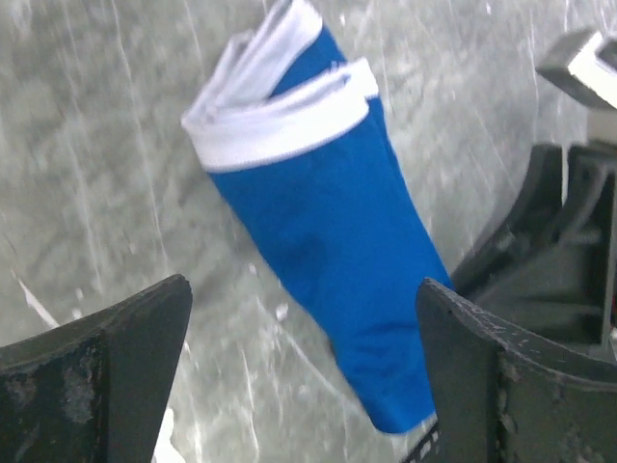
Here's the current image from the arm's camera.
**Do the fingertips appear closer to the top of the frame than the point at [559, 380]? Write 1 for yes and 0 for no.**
1

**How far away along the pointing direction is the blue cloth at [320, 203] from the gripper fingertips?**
About 6.5 centimetres

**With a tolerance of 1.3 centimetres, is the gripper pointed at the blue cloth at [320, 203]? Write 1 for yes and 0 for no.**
0

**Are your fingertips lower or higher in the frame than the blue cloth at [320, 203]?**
Lower

